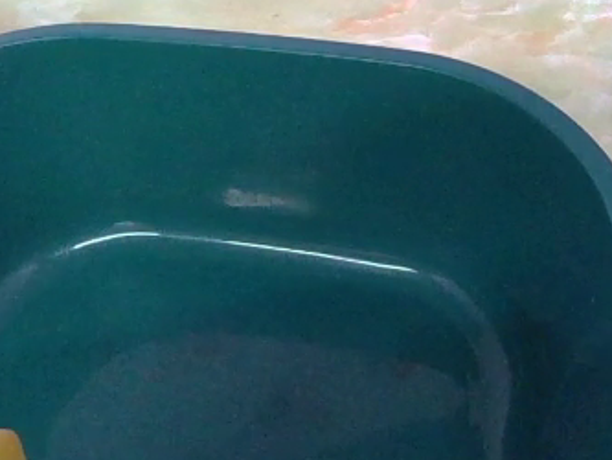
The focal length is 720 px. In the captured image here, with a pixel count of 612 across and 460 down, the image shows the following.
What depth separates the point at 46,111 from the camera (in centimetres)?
17.4

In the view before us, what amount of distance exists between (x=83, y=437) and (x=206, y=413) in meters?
0.03

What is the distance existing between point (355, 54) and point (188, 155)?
0.05 m

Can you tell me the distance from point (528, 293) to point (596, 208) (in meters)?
0.04

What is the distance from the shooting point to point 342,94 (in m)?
0.16

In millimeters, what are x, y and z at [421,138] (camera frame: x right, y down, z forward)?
(26, -20, 156)

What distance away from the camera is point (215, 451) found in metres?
0.17

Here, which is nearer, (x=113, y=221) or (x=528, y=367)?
(x=528, y=367)

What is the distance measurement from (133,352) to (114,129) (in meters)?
0.06

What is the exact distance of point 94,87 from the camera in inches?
6.69

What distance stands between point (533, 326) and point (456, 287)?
2.7 cm

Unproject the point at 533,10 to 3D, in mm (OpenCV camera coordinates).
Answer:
(87, -84, 261)

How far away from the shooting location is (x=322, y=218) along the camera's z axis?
7.28 inches

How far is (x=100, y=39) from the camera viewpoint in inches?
6.38

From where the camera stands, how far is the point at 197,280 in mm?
193

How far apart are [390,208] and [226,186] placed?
43mm

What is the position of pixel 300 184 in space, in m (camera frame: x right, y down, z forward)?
(-0.001, -0.011, 0.180)

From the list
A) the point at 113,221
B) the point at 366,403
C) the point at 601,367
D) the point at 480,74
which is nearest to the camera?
the point at 601,367

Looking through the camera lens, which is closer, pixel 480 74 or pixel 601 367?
pixel 601 367

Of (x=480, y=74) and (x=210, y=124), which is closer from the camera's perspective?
(x=480, y=74)

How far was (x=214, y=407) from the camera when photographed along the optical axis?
0.17 m

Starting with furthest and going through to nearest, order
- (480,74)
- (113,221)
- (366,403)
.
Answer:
(113,221)
(366,403)
(480,74)

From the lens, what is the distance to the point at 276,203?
0.611 feet
